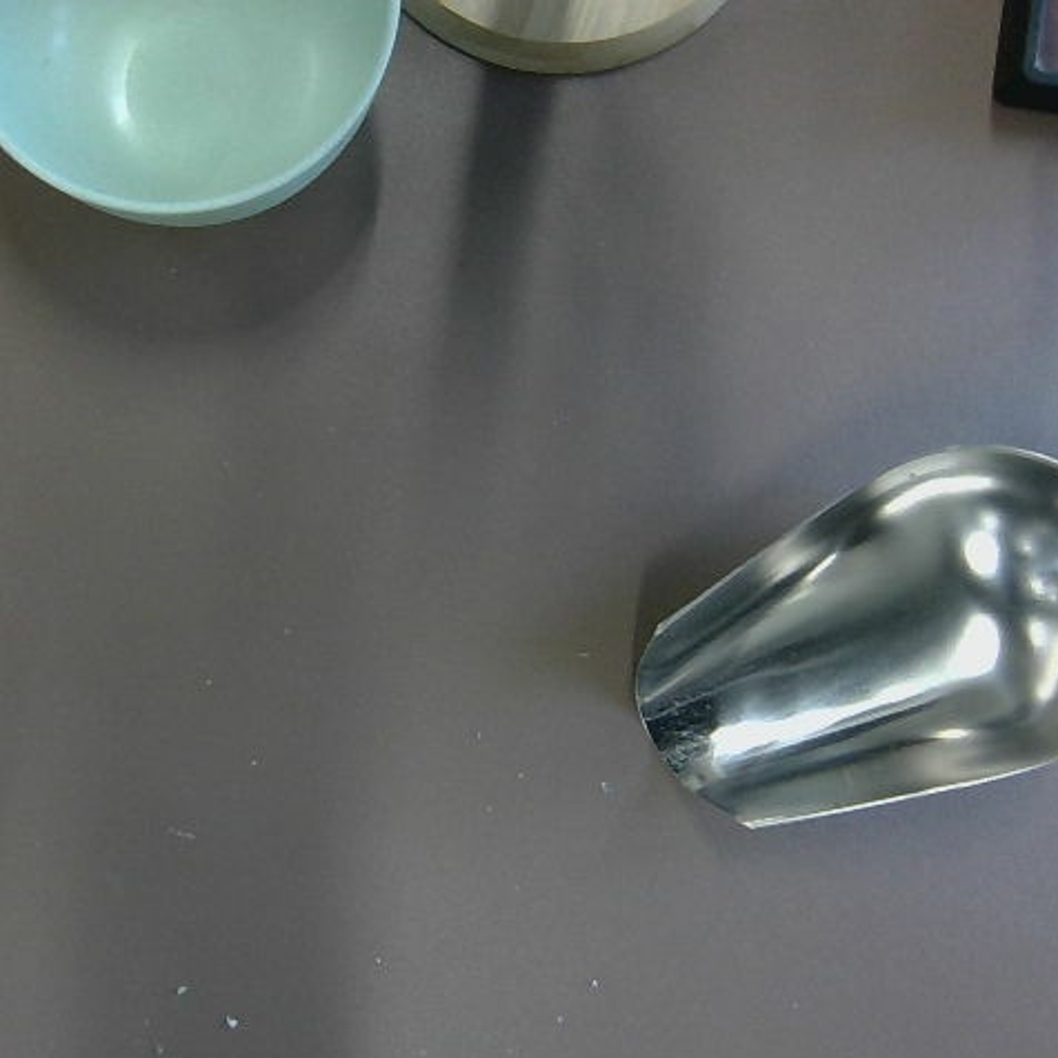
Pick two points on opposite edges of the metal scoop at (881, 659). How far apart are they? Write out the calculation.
Physical span: about 9.5 cm
Opposite edges: (848, 493), (909, 796)
Apparent span = sqrt((909 - 848)^2 + (796 - 493)^2) = 309 px
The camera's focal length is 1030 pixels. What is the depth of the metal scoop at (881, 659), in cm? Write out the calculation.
Distance from the camera = focal length * physical span / apparent span = 1030 * 9.5 / 309 = 31.7 cm
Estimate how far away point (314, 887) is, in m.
0.338
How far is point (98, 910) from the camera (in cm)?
33.9
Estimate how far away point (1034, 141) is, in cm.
35.2
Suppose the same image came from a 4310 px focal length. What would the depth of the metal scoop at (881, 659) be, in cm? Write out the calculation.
Distance from the camera = focal length * physical span / apparent span = 4310 * 9.5 / 309 = 132.5 cm
